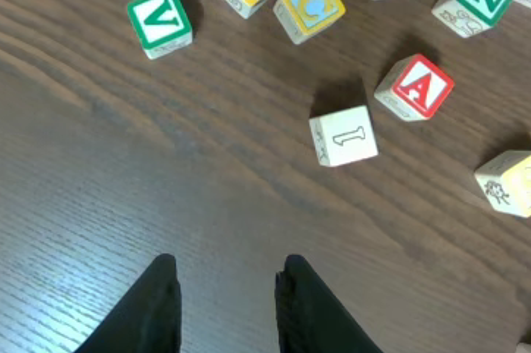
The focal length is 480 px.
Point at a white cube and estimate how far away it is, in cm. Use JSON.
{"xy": [346, 136], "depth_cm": 27.7}
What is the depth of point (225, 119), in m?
0.304
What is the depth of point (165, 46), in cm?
28.2
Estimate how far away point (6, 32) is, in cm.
30.0
